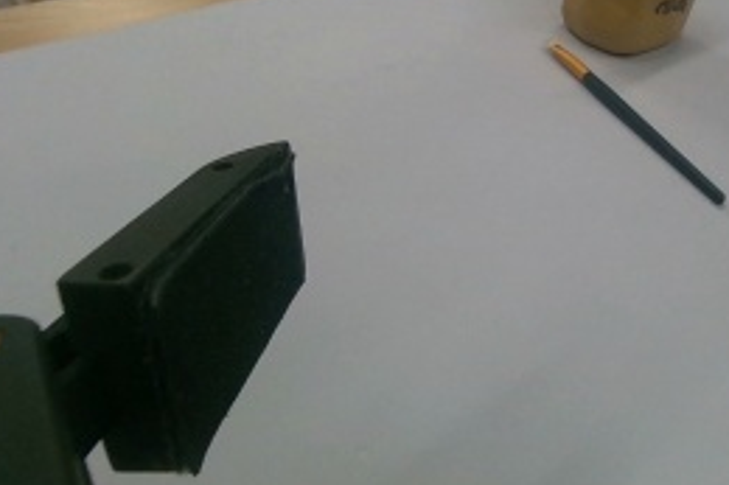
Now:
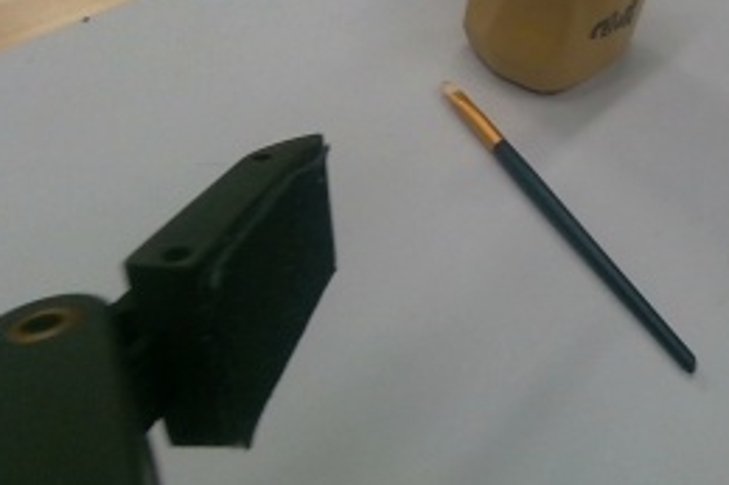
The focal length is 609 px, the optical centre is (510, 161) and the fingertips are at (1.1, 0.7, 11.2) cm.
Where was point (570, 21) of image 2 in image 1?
out of view
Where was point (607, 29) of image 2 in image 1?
[667, 8]
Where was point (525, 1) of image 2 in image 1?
out of view
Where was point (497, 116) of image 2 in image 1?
[585, 60]
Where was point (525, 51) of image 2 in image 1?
[608, 19]
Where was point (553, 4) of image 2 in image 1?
out of view
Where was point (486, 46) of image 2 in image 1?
[578, 20]
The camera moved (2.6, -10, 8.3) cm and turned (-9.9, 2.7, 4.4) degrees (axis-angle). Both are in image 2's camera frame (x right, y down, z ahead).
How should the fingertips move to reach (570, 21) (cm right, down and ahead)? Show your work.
Match in image 1: out of view, so can't triangulate
Depth by eye ≈ 24.3 cm
Right of the camera = (x - centre x) * depth / focal length = (570 - 510) * 24.3 / 609 = 2.4 cm
Down from the camera = (y - centre y) * depth / focal length = (21 - 161) * 24.3 / 609 = -5.6 cm
From the fingertips = (right, down, depth) - fingertips = (2.4, -5.6, 24.3) - (1.1, 0.7, 11.2) = (1.3, -6.3, 13.1) cm
Is that point where the fingertips would close? no
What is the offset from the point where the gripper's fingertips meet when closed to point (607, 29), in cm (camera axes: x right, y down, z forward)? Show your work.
Match in image 1: (667, 8)
Lens distortion: small
With the camera's turn undone = (667, 8) rotated by (9.9, -2.7, -4.4) degrees = (629, -119)
Parallax in y = -119 - 29 = -148 px
Pixels from centre = -119 - 161 = -280 px
Depth = (focal length * move down - pixels from centre * move ahead) / parallax = (609 * (-10) - (-280) * 8.3) / (-148) = (-6090 - (-2324)) / (-148) = -3766 / (-148) = 25.4 cm
Right of the camera = (x - centre x) * depth / focal length = (607 - 510) * 25.4 / 609 = 4.0 cm
Down from the camera = (y - centre y) * depth / focal length = (29 - 161) * 25.4 / 609 = -5.5 cm
From the fingertips = (right, down, depth) - fingertips = (4.0, -5.5, 25.4) - (1.1, 0.7, 11.2) = (2.9, -6.2, 14.2) cm
Is that point where the fingertips would close? no
